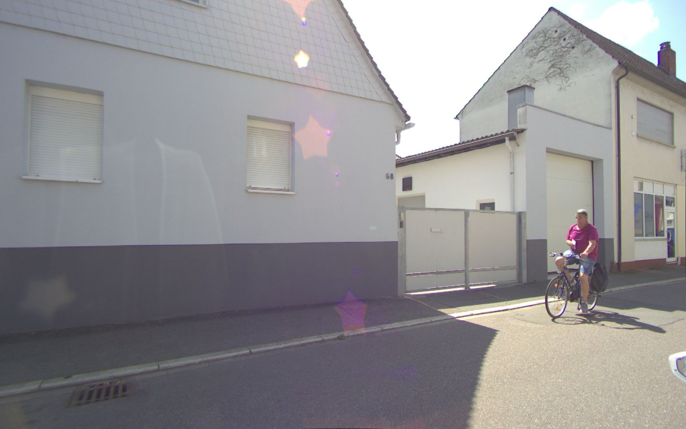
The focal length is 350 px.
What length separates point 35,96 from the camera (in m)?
4.93

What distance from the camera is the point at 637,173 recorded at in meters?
13.4

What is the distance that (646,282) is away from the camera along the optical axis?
32.4 feet

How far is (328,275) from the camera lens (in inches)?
268

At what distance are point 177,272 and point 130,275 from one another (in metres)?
0.63

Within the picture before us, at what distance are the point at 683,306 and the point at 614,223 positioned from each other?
6672 millimetres

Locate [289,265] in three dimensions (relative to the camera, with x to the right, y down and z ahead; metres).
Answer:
(-1.02, 0.85, 6.42)

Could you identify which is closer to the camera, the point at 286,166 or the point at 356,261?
the point at 286,166

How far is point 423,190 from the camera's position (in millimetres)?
13197

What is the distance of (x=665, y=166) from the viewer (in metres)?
14.9

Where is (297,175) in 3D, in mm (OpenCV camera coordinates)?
(-895, -732, 6504)

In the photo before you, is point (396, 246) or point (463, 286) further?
point (463, 286)

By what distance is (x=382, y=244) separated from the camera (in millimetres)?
7475

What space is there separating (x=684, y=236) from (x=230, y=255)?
65.6ft

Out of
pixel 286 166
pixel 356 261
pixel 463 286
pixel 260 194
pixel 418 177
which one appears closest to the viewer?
pixel 260 194

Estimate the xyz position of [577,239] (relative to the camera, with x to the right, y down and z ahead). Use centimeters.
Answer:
(438, 41, 665)

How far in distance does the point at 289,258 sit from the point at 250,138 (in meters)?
2.20

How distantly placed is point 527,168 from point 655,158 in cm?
892

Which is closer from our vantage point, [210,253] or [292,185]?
[210,253]

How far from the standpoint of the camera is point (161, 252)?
5429 mm

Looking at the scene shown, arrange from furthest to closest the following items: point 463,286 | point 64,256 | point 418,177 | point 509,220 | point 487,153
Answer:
point 418,177 → point 487,153 → point 509,220 → point 463,286 → point 64,256

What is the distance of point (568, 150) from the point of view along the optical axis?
11060mm

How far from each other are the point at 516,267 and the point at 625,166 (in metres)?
7.25
